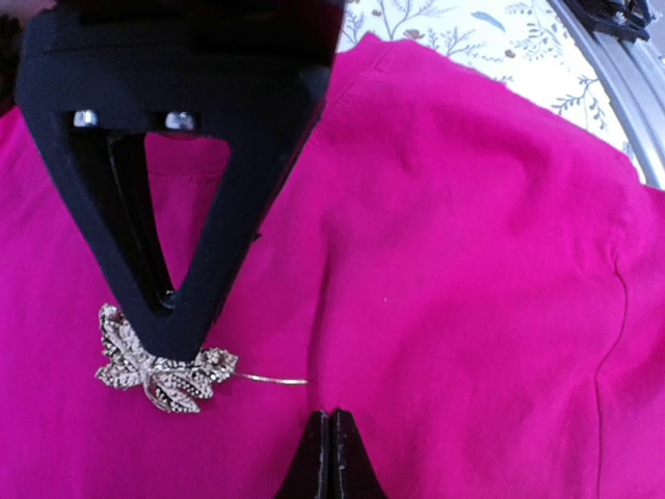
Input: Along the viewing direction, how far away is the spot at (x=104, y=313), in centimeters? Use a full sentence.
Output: Relative to the camera, the spot at (x=104, y=313) sits at a depth of 10.8 cm.
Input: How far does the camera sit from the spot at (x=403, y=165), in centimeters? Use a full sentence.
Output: The distance between the lens and the spot at (x=403, y=165) is 12.7 cm.
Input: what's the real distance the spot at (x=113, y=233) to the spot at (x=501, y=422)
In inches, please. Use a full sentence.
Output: distance from the spot at (x=113, y=233) to the spot at (x=501, y=422) is roughly 4.6 in
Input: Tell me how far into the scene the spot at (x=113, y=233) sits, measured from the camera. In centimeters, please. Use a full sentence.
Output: From the viewpoint of this photo, the spot at (x=113, y=233) is 6.8 cm away.
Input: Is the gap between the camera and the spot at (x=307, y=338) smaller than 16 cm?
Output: Yes
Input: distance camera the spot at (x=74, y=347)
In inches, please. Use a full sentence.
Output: Relative to the camera, the spot at (x=74, y=347) sits at a depth of 4.4 in.
